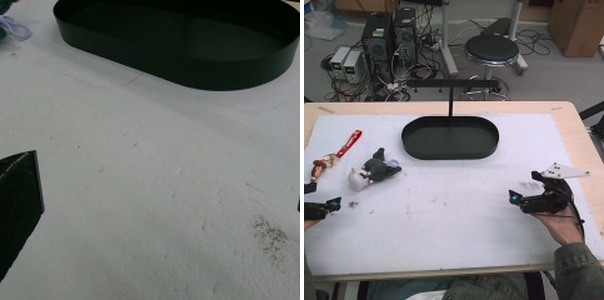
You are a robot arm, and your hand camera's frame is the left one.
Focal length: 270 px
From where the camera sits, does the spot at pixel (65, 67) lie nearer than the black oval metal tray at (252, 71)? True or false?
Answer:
false
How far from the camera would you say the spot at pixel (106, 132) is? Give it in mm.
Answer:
The z-distance from the camera to the spot at pixel (106, 132) is 219 millimetres.
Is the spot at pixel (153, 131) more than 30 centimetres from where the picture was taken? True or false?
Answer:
false
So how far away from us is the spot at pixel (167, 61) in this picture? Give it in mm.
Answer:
In camera coordinates, the spot at pixel (167, 61) has a depth of 247 millimetres.
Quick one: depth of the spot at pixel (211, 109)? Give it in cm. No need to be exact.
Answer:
The estimated depth of the spot at pixel (211, 109) from the camera is 23 centimetres.
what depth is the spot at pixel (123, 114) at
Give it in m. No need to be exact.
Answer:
The depth of the spot at pixel (123, 114) is 0.23 metres.
